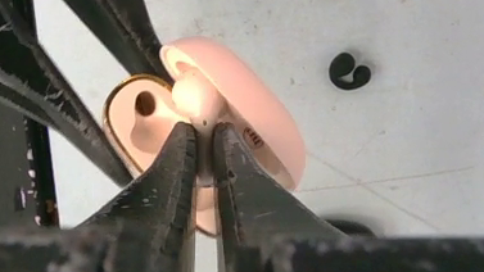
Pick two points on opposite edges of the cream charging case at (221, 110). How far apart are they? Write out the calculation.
Physical size ≈ 5.1 cm
Edges: (107, 100), (292, 117)
Size in pixels = sqrt((292 - 107)^2 + (117 - 100)^2) = 186 px
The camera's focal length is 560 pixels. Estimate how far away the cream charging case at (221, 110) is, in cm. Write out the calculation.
Distance from the camera = focal length * physical size / size in pixels = 560 * 5.1 / 186 = 15.4 cm
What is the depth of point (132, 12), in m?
0.16
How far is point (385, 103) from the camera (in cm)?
36.6
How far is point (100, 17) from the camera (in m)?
0.16
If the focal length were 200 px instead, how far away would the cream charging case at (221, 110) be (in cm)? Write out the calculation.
Distance from the camera = focal length * physical size / size in pixels = 200 * 5.1 / 186 = 5.5 cm
